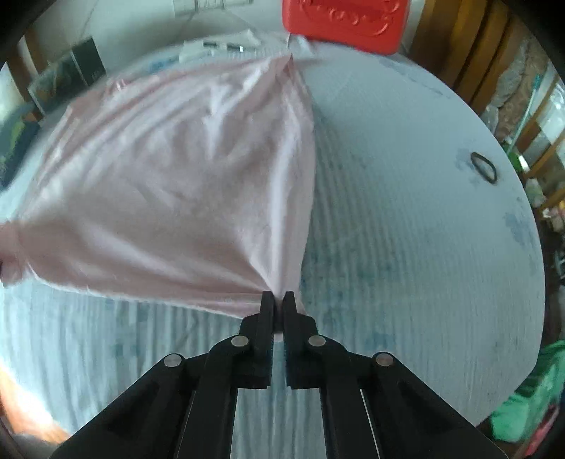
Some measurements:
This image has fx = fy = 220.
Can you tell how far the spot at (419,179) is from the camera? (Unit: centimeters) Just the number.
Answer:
22.6
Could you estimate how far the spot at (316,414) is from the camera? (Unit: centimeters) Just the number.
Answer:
13.5
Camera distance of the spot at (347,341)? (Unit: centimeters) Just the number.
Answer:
16.0
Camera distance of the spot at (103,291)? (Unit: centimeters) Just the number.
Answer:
15.2
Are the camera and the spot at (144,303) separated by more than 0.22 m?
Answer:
No
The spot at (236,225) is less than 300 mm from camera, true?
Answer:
Yes
